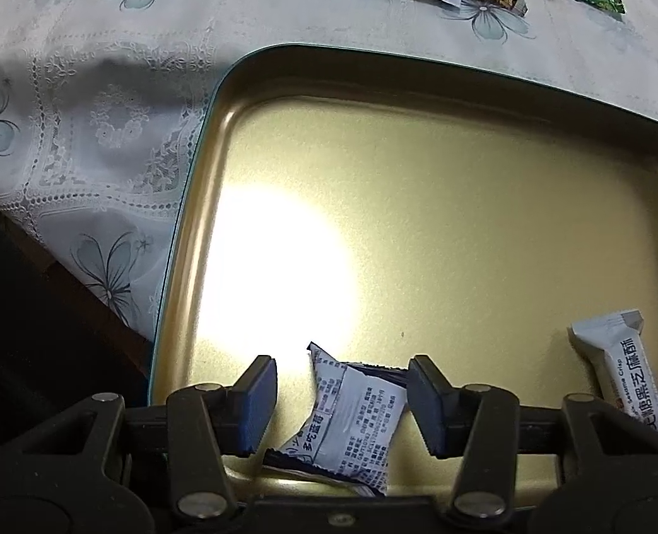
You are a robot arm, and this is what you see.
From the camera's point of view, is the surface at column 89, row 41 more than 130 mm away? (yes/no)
yes

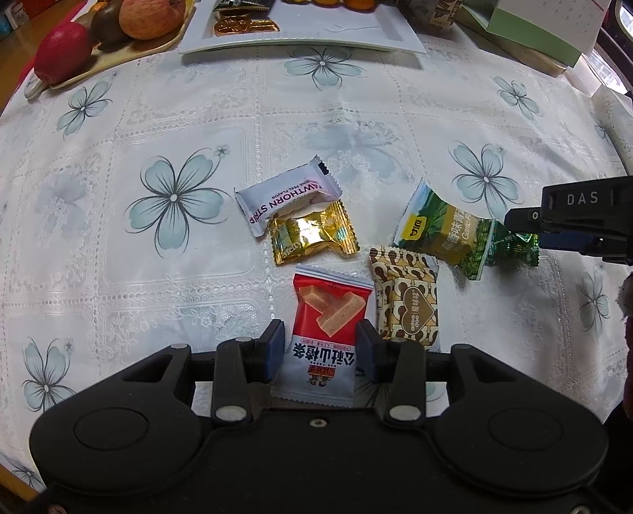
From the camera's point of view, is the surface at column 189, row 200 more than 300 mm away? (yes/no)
no

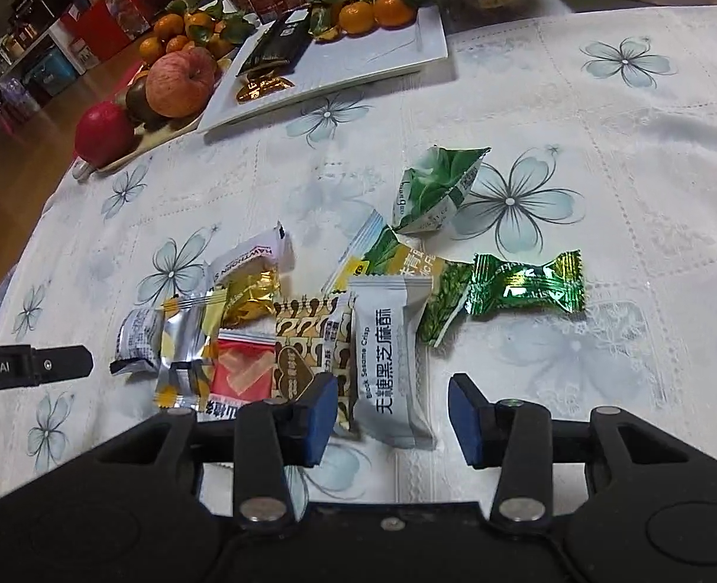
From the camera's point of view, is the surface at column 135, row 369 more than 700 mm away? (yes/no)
no

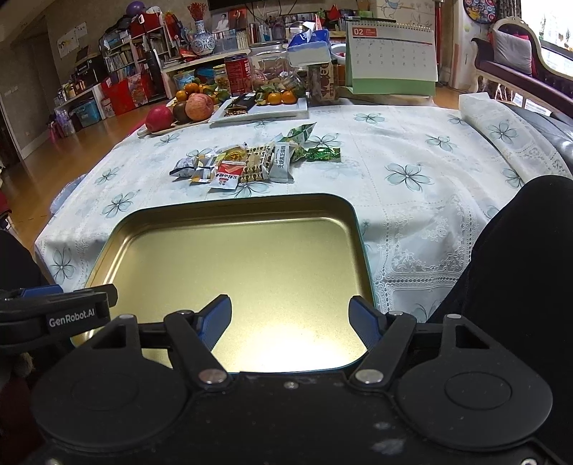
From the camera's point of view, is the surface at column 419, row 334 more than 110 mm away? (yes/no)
no

